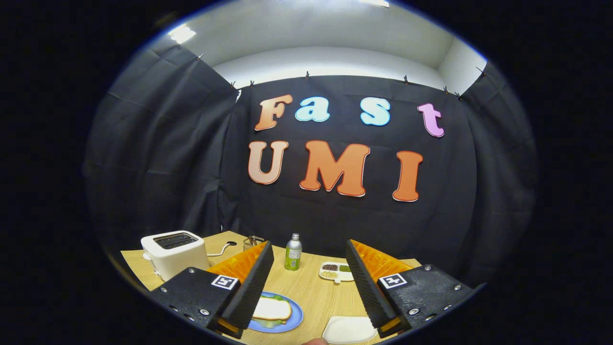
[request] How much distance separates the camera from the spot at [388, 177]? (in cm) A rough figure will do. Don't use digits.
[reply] Seventy-eight centimetres.
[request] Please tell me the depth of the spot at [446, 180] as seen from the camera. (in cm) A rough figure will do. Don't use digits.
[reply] Sixty-nine centimetres.
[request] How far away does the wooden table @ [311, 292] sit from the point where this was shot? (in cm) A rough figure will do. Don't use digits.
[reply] Forty centimetres.
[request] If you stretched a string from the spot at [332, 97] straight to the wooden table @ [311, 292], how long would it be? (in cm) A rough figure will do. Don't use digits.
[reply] One hundred twenty-one centimetres.
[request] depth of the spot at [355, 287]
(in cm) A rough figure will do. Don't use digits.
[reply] Forty-three centimetres.
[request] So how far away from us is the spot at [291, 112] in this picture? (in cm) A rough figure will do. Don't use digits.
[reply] Ninety-nine centimetres.
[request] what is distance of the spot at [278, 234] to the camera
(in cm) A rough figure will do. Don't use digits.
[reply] Ninety-one centimetres.
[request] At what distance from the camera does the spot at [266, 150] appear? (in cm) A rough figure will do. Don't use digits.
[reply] Ninety-nine centimetres.
